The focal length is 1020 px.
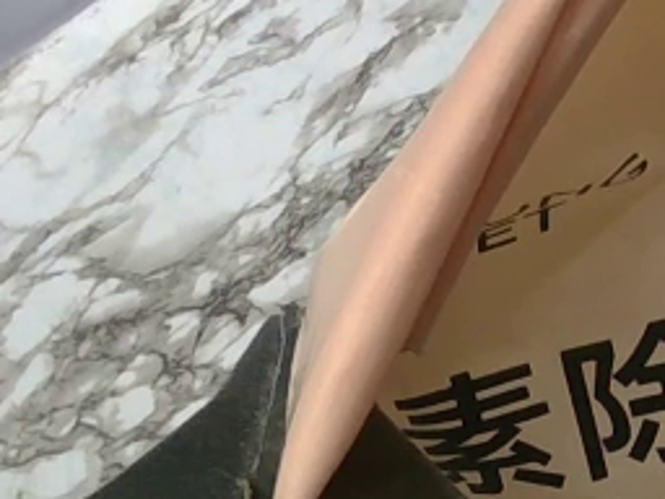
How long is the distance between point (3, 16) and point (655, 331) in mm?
652

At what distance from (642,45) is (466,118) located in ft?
0.180

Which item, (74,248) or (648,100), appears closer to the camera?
(648,100)

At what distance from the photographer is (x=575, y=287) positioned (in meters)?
0.152

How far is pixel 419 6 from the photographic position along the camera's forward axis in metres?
0.560

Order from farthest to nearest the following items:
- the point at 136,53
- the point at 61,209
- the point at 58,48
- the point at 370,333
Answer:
the point at 58,48 → the point at 136,53 → the point at 61,209 → the point at 370,333

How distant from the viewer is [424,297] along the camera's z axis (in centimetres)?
9.1

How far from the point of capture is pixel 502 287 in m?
0.151

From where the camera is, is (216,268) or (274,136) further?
(274,136)

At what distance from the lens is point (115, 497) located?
8.5cm

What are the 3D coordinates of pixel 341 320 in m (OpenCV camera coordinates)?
(0.001, 0.006, 0.091)

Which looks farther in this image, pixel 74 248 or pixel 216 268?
pixel 74 248

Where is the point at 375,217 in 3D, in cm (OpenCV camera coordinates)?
(0.4, -0.3, 9.6)

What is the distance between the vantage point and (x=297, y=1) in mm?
613

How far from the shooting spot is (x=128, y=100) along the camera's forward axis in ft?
2.061

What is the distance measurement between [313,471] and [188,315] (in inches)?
16.26

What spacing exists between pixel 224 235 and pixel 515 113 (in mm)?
433

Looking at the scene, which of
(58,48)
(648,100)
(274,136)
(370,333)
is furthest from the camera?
(58,48)

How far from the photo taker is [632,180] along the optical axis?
0.143 metres

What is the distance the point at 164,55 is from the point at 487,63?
57.3 cm

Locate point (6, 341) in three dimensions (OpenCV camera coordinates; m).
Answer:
(-0.172, 0.048, 0.541)

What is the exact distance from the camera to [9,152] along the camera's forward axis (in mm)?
647

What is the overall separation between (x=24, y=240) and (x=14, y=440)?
135 millimetres
